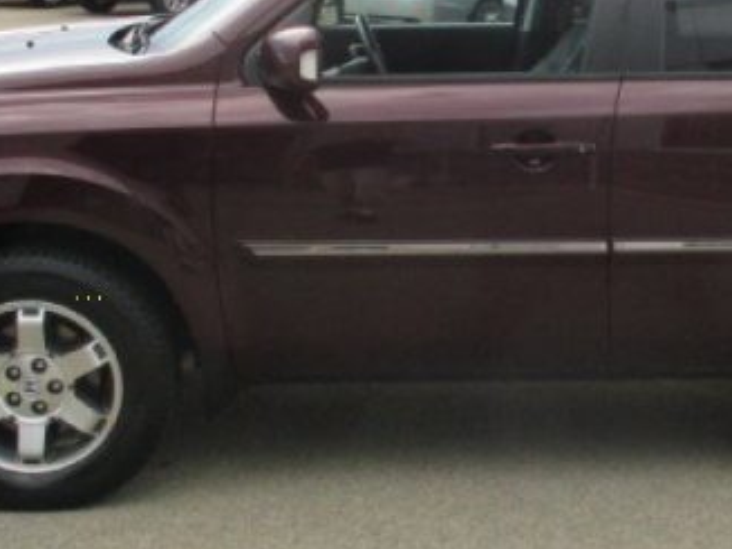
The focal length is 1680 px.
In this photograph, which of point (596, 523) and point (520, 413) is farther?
point (520, 413)

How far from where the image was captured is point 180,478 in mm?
5038

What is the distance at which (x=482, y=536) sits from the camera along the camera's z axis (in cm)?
455

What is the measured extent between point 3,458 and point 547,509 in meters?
1.52

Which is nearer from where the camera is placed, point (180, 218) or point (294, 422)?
point (180, 218)

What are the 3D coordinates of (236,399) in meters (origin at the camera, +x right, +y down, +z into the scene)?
(-0.44, 0.42, 5.78)

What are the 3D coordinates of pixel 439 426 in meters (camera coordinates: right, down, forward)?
(0.24, 0.49, 5.49)

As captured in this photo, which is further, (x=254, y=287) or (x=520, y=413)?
(x=520, y=413)

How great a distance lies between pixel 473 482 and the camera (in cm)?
497

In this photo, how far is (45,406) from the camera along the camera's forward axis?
15.6 ft

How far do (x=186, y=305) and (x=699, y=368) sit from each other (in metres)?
1.47

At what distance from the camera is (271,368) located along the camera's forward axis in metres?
4.81

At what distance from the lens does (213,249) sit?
4.67 metres

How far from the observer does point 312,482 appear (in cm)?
498

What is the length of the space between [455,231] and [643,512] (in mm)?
954

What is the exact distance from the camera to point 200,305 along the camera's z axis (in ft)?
15.5

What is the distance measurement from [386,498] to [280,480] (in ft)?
1.15

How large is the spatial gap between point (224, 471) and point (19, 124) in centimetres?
121

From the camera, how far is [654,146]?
4.62 meters

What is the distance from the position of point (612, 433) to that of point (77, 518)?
1.73 metres

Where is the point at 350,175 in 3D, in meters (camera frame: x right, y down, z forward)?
(-0.04, -0.27, 4.63)
